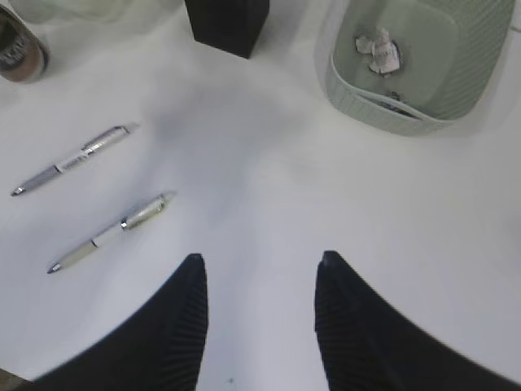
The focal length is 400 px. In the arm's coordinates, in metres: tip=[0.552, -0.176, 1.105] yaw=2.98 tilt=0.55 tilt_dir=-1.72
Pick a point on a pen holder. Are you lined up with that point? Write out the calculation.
Pen holder: pixel (226, 24)
Going straight down, the gripper lands at: (255, 239)
Gap right in the image ≈ -0.029 m
Gap up in the image ≈ 0.226 m
Image right, in the arm's axes = (cos(yaw), sin(yaw)) = (cos(2.98), sin(2.98)) = (-0.987, 0.161)
Image up, in the arm's axes = (-sin(yaw), cos(yaw)) = (-0.161, -0.987)
Move = gap right × image right + gap up × image up = -0.029 × (-0.987, 0.161) + 0.226 × (-0.161, -0.987) = (-0.008, -0.228) m
Goal = tip + move = (0.552, -0.176) + (-0.008, -0.228) = (0.544, -0.404) m
Length of the move = √((-0.008)² + (-0.228)²) = 0.228 m
Lined up (within 0.02 m)? 0.228 ≥ 0.02, so no
